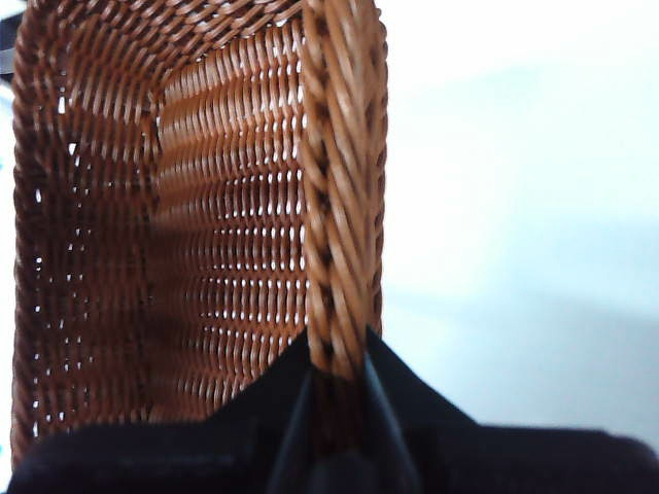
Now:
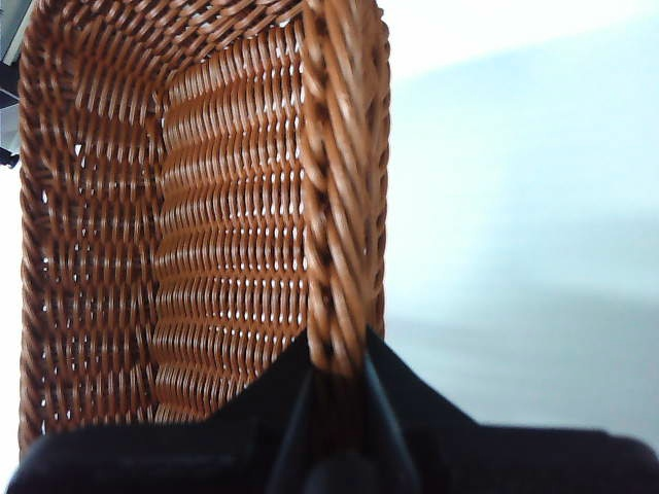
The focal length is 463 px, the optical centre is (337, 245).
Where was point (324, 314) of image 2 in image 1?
moved
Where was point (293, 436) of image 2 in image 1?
on the gripper
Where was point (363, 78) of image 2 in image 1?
moved
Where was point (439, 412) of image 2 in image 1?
on the gripper
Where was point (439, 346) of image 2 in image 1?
[496, 325]
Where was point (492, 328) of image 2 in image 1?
[559, 311]
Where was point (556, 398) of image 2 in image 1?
[627, 390]
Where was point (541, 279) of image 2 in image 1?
[619, 263]
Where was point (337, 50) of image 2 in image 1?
moved
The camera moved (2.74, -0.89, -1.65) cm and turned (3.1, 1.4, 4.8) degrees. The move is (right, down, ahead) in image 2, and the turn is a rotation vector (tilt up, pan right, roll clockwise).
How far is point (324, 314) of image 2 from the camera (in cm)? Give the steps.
Same point in image 1: it moved, so can't triangulate
Depth ≈ 10.7 cm
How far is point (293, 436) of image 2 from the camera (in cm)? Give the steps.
Same point in image 1: it moves with the camera, so can't triangulate
Depth ≈ 8.6 cm
